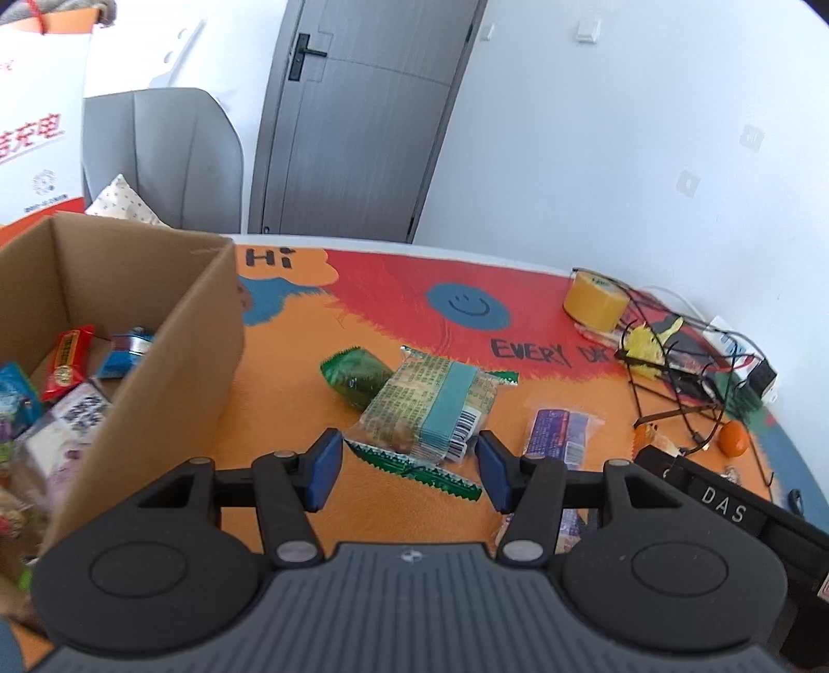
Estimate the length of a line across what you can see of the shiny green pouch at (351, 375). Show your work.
Real span ≈ 3.3 cm
Edges: (337, 393), (371, 353)
Span in pixels = √((371 − 337)² + (393 − 353)²) = 52 px
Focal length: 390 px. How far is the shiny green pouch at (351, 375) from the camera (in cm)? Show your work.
Depth = focal length × real span ÷ span in pixels = 390 × 3.3 ÷ 52 = 24.8 cm
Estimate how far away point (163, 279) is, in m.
0.194
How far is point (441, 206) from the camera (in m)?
1.726
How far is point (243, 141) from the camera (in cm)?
142.9
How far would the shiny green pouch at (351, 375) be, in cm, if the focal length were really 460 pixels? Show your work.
Depth = focal length × real span ÷ span in pixels = 460 × 3.3 ÷ 52 = 29.2 cm
